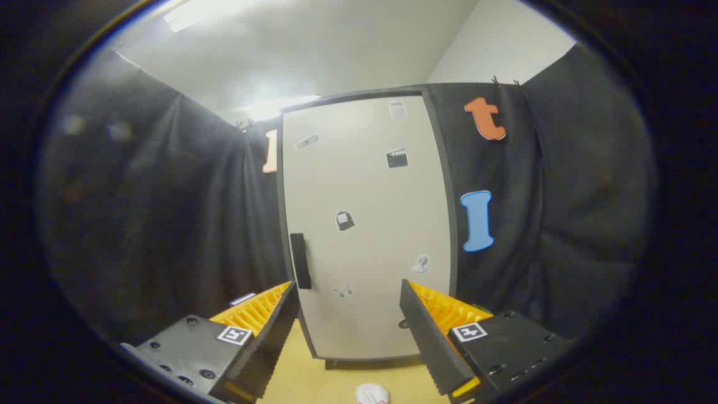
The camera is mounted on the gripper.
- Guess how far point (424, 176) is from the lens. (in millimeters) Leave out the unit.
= 395
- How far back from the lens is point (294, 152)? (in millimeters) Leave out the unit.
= 435
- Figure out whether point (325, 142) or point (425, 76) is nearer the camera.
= point (325, 142)
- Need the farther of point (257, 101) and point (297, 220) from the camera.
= point (257, 101)
